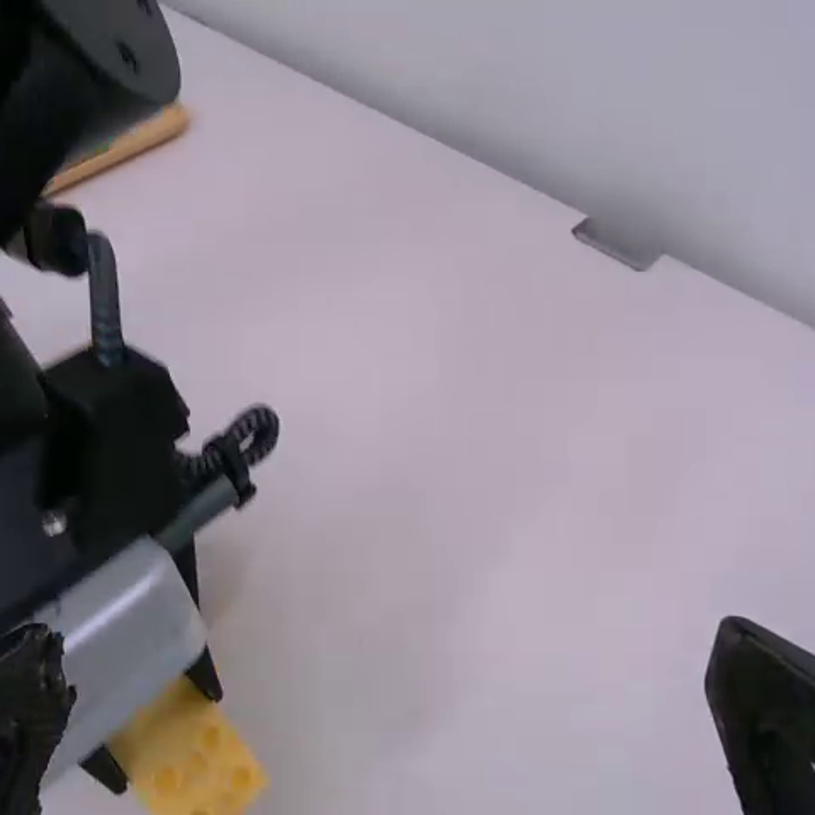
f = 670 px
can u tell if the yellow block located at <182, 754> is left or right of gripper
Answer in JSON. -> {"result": "left"}
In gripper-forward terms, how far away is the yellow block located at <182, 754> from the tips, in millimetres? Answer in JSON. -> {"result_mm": 67}
